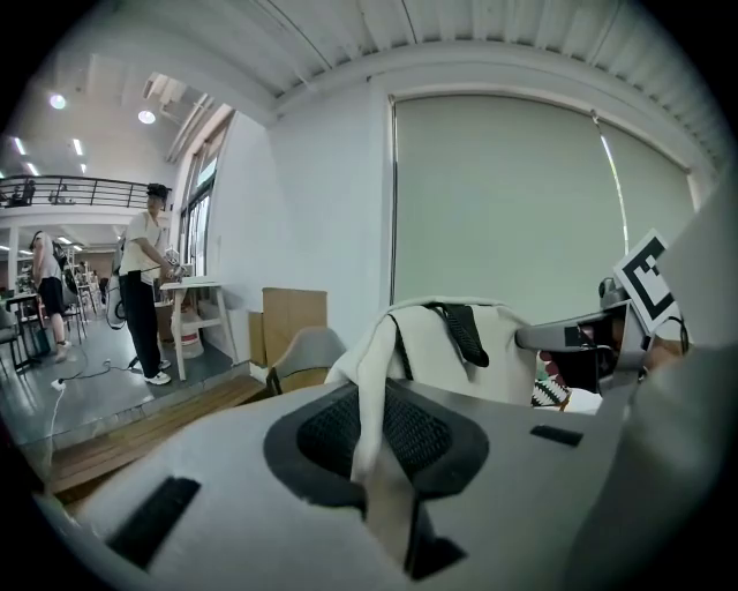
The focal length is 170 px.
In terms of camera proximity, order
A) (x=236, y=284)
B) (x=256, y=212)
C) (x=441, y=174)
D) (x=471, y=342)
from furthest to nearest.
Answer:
(x=236, y=284), (x=256, y=212), (x=441, y=174), (x=471, y=342)

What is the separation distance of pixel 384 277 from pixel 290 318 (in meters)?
0.752

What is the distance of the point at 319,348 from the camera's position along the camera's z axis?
3.451 ft

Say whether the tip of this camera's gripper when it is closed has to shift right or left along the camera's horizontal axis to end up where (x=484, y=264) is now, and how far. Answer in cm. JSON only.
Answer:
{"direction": "right", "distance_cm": 68.1}

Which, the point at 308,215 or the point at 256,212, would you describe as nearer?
the point at 308,215

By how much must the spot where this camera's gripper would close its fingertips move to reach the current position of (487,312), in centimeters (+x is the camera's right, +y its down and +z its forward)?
(10.4, -3.7, 3.8)

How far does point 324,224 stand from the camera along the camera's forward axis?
1065mm

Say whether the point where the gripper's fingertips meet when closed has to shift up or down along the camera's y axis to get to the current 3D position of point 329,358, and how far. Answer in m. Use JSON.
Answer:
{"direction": "down", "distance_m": 0.350}

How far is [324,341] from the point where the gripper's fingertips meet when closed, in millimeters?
1027

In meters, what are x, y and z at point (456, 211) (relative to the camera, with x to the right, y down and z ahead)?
(0.532, -0.514, 0.954)

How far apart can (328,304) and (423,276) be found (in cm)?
63.7

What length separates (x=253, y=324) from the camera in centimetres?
139.0

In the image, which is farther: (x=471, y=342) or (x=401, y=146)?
(x=401, y=146)

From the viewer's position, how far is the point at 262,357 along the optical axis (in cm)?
135.3

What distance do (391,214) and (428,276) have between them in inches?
18.37

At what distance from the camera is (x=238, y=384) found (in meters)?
1.175

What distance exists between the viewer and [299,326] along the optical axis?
1187 mm

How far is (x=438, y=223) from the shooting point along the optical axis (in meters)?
1.000

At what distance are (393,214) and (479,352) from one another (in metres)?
1.129

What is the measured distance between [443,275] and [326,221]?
32.00 inches

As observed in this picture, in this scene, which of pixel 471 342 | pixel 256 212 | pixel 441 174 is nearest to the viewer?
pixel 471 342

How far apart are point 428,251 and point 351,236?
0.485 metres

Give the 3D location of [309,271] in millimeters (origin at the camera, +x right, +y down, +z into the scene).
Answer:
(-410, -156, 1138)

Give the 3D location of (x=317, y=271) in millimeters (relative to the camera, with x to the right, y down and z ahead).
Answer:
(-345, -152, 1113)

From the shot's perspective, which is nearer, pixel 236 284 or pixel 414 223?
pixel 414 223

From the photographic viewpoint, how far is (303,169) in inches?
43.05

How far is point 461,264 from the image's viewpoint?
979mm
